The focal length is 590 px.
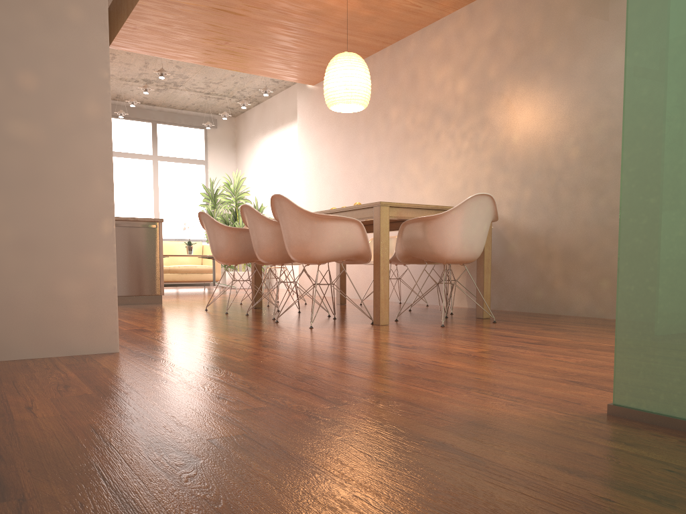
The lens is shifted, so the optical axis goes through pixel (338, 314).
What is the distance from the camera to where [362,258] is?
4002 millimetres

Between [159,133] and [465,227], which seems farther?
[159,133]

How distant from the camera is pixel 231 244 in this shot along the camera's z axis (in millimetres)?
4948

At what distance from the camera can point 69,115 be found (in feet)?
8.30

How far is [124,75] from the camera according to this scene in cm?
932

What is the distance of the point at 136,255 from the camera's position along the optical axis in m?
6.09

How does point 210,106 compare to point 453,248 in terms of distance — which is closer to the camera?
point 453,248

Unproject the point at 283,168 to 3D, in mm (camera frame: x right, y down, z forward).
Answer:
(-963, -2523, 10252)

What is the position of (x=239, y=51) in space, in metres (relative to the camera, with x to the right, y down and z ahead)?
(-1.11, -2.94, 6.62)

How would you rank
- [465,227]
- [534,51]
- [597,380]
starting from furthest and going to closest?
[534,51], [465,227], [597,380]

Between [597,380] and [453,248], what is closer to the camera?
[597,380]

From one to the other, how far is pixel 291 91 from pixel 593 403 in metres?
9.25

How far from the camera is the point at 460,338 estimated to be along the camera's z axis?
3.18 meters

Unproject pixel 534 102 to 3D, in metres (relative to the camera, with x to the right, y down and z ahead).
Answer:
(1.61, -1.74, 4.86)

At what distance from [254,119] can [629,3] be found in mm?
10355

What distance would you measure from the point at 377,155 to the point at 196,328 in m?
3.77

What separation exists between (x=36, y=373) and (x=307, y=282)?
6.14 m

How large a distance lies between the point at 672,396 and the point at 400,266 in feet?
16.7

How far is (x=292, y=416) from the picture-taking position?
5.03ft

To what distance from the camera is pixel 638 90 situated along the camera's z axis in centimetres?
145

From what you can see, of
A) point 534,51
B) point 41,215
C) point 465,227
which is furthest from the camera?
point 534,51

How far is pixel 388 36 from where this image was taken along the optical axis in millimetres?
6184

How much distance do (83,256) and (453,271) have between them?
3.88 metres
